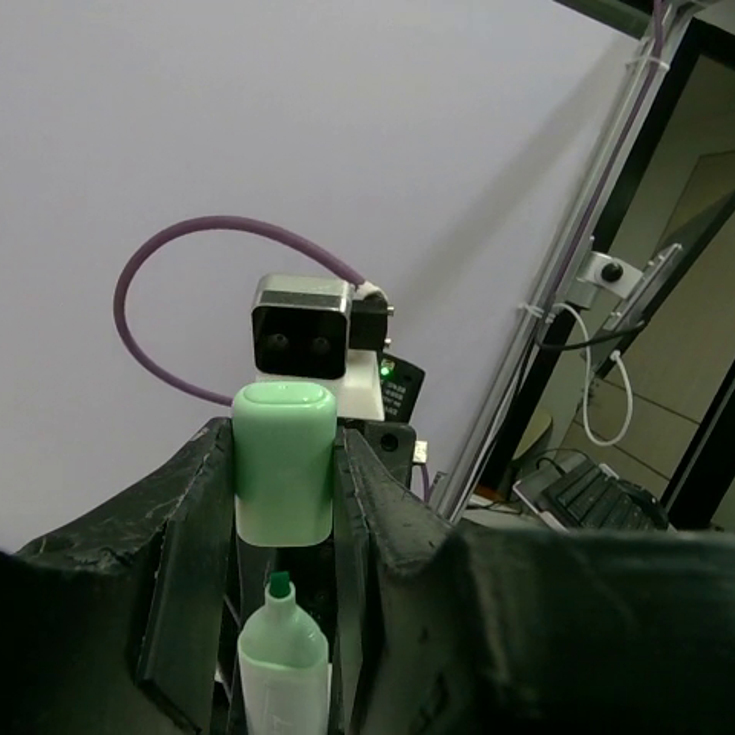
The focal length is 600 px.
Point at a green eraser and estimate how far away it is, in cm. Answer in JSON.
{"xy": [285, 420], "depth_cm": 13.2}
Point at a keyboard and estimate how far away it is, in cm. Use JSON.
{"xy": [588, 498], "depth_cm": 71.8}
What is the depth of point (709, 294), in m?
3.129
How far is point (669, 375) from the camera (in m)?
3.238
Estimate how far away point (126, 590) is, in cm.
4.7
